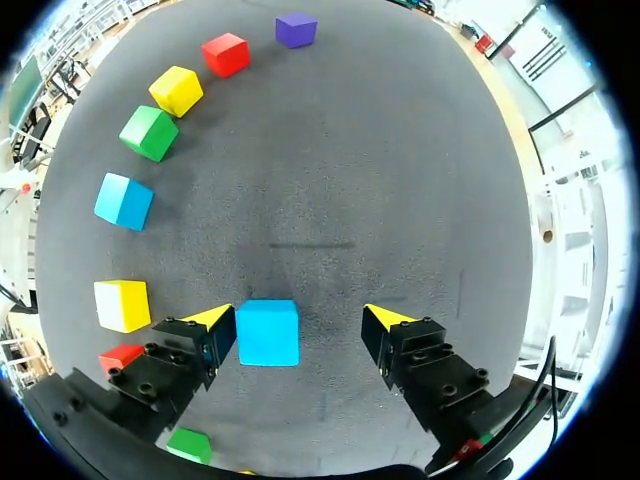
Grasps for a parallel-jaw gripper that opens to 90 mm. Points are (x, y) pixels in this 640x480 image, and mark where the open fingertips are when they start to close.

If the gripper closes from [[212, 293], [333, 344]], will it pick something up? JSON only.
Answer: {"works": true}

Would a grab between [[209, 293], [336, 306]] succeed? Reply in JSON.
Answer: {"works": true}

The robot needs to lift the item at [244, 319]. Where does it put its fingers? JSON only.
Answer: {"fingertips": [[227, 323], [316, 326]]}

